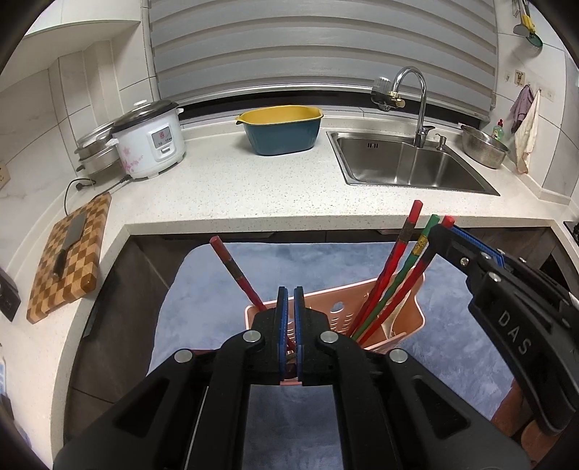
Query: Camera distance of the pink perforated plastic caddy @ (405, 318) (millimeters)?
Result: 237 mm
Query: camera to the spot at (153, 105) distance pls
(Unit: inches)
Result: 20.4 in
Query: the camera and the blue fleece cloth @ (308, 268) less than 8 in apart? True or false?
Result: false
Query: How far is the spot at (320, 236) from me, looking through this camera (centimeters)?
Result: 47.5 cm
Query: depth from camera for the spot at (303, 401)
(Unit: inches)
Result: 9.3 in
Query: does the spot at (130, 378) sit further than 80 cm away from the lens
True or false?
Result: false
